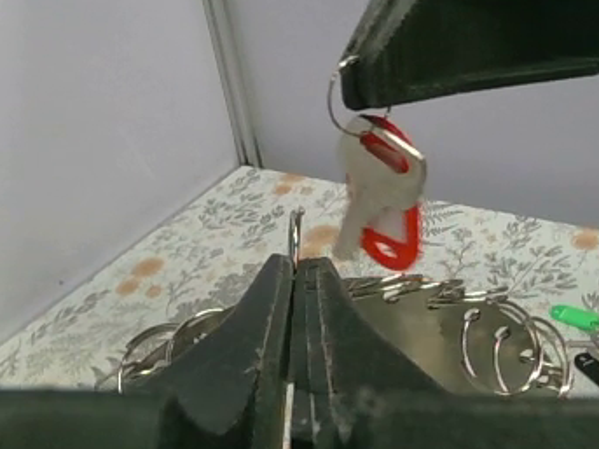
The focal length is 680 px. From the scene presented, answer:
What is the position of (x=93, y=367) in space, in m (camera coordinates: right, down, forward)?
(-0.210, 0.146, 0.703)

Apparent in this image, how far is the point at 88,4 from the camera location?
2.611ft

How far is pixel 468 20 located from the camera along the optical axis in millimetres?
164

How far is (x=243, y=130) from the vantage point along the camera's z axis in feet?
3.448

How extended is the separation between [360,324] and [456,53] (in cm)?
8.7

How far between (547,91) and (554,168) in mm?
98

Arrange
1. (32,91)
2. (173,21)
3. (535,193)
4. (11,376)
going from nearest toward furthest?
1. (11,376)
2. (32,91)
3. (535,193)
4. (173,21)

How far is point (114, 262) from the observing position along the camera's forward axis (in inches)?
34.19

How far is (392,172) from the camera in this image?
15.5cm

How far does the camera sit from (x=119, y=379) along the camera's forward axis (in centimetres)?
67.5

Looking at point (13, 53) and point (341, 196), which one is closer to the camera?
point (13, 53)

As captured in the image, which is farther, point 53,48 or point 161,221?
point 161,221

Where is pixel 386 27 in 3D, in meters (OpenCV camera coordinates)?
(0.020, -0.045, 0.152)

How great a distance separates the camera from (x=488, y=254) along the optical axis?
2.468 ft

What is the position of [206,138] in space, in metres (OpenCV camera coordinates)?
(-0.138, -0.128, 1.010)

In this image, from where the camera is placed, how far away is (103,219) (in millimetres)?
881

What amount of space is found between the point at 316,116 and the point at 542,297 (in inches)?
17.04

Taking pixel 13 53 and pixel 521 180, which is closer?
pixel 13 53

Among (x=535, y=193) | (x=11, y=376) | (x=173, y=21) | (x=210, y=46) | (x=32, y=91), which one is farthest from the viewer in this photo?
(x=210, y=46)

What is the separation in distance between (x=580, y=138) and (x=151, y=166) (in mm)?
551

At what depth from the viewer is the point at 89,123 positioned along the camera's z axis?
2.732 ft

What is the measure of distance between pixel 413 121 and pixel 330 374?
82.9 cm

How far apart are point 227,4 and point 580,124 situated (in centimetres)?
50.4
